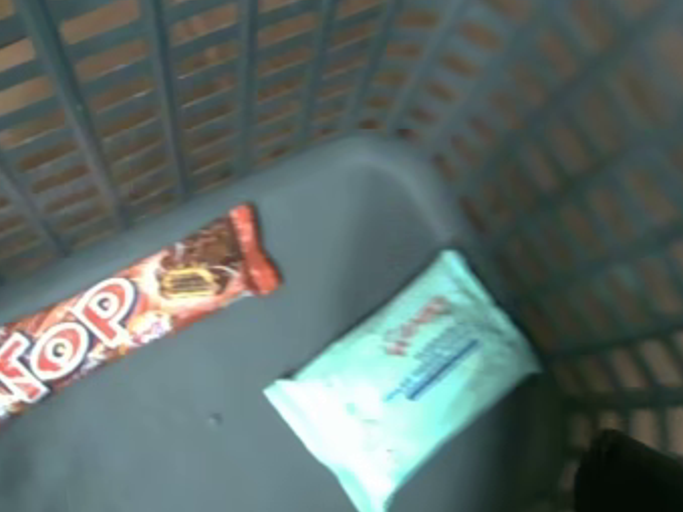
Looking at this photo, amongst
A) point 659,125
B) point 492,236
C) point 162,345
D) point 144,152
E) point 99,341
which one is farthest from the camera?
point 492,236

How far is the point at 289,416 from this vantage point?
34.8cm

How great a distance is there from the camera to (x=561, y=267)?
344mm

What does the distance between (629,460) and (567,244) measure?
0.258 metres

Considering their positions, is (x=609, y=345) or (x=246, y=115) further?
(x=609, y=345)

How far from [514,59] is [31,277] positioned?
0.268 m

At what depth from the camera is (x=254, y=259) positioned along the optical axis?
0.366m

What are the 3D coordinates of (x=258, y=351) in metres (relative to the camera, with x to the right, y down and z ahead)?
(-0.047, 0.053, 0.363)

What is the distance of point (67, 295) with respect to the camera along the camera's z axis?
0.341 m

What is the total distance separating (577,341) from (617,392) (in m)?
0.030

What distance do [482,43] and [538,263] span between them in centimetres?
11.9

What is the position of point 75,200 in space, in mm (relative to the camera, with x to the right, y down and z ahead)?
(-125, -26, 295)

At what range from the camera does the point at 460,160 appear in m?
0.375

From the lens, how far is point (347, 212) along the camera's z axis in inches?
15.45

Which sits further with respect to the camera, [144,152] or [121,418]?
[121,418]

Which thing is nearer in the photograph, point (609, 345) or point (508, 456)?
point (609, 345)

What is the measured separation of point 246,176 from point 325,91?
76mm

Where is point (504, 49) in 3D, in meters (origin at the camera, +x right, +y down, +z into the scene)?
(0.073, -0.095, 0.307)

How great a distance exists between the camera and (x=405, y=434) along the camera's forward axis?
34.9 cm

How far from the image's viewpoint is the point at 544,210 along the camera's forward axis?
0.335 m

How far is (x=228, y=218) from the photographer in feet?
1.203

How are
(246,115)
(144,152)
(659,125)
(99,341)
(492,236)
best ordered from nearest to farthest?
1. (659,125)
2. (144,152)
3. (246,115)
4. (99,341)
5. (492,236)

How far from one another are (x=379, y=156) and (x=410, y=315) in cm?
10.0
